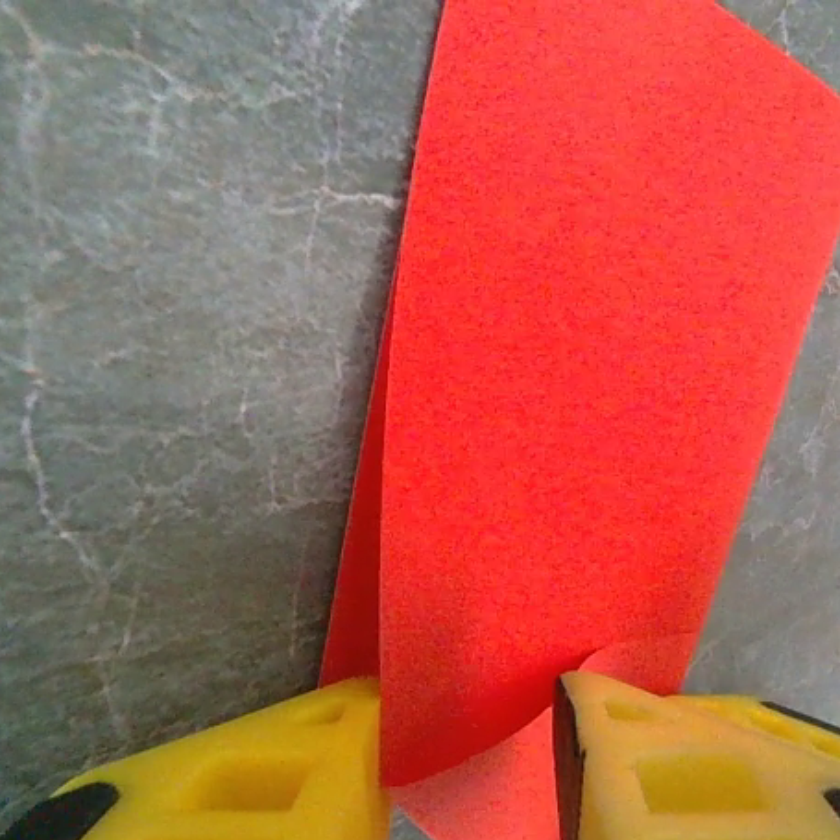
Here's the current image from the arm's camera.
[INFO] Wrist camera up/down from the gripper's centerline toward the creased red sheet at pixel (636, 176): up
[INFO] the creased red sheet at pixel (636, 176) left or right of hand: right
